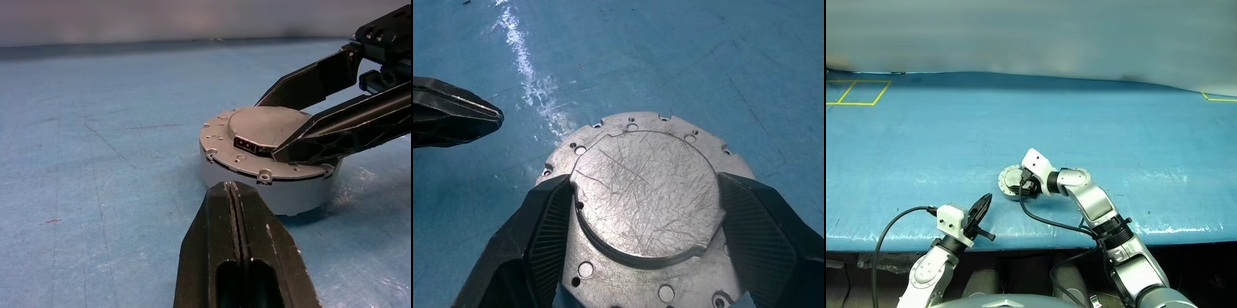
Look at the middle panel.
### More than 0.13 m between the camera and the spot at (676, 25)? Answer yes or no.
yes

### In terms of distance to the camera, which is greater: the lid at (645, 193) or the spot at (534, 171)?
spot at (534, 171)

